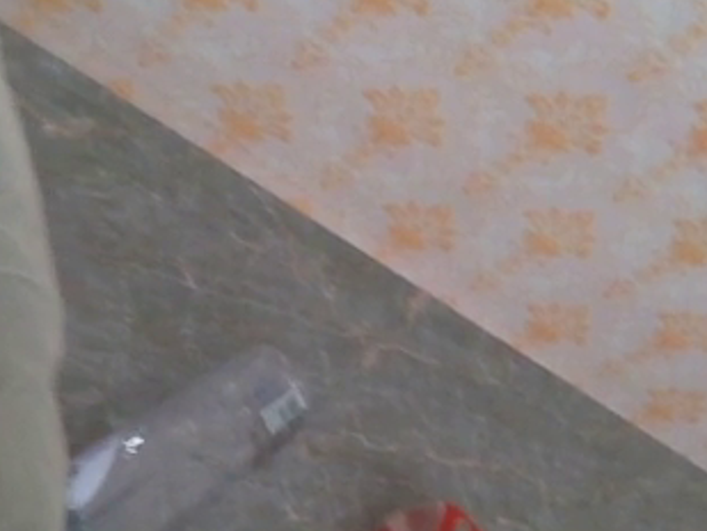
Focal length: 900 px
Operator: i need the depth for point [303, 193]
Tell me briefly.
Robot: Approximately 609 mm.
Operator: Point [634, 140] vs point [94, 481]: how much deeper into the scene is the first? Answer in a sentence.
Robot: Point [634, 140] is farther by 197 mm.
Operator: Is point [644, 419] at less than 1600 mm from the camera? Yes or no?
Robot: yes
Operator: what depth is point [188, 159] at
Tell me briefly.
Robot: Approximately 563 mm.
Operator: From where this photo was taken, how far away is point [92, 497]? Tell me briefly.
Robot: Roughly 357 mm from the viewpoint.
Operator: From the camera, how far is point [419, 511]? Tell me briefly.
Robot: Roughly 488 mm from the viewpoint.
